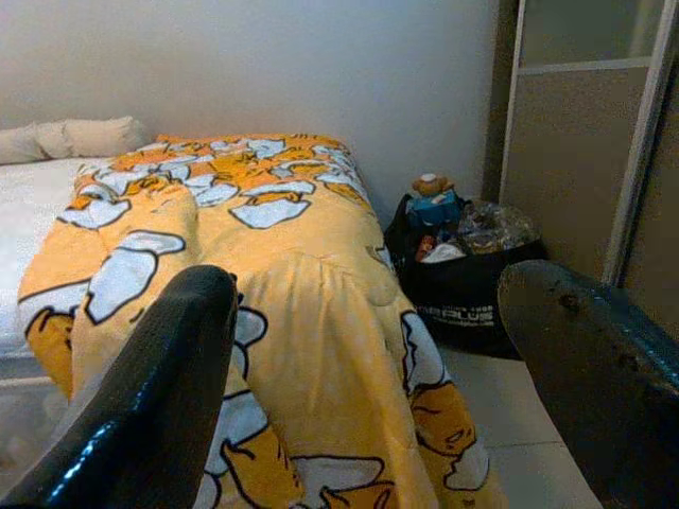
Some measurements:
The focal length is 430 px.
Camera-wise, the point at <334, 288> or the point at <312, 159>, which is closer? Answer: The point at <334, 288>.
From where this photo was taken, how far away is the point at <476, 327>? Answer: 124.6 cm.
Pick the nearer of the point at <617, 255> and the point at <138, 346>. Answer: The point at <138, 346>.
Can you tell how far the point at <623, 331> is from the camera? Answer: 6.7 cm.
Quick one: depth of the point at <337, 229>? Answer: 61.4 cm.
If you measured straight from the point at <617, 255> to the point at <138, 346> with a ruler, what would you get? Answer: 117.8 cm.
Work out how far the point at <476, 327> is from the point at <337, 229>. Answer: 78.9 cm.
